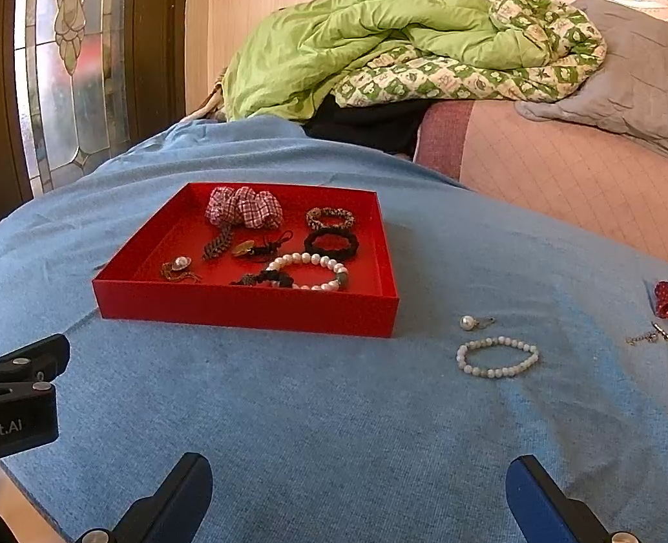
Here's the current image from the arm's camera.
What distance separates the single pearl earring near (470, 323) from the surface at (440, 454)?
0.134 m

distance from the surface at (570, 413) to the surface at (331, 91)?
0.793 m

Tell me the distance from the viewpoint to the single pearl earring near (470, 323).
0.305 m

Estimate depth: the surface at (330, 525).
0.160 m

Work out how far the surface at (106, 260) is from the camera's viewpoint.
0.372 m

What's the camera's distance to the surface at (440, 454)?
0.197 m

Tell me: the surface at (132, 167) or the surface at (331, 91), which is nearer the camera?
the surface at (132, 167)

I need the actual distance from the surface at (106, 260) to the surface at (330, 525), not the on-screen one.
0.346 m

